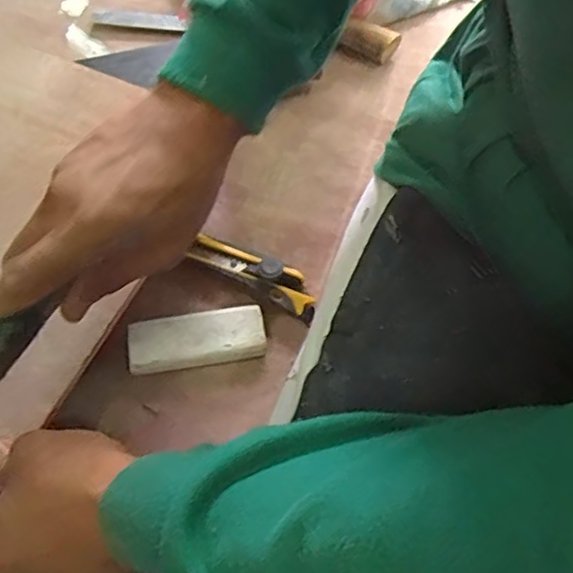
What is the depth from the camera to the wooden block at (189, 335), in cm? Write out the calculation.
Edge pixels: (127, 350), (265, 329)
True size parallel to the image plane ≈ 10.8 cm
Size in the image = √((265 − 127)² + (350 − 329)²) = 140 px
Focal length ≈ 610 px
Distance from the camera = focal length × true size / size in the image = 610 × 10.8 / 140 = 47.1 cm
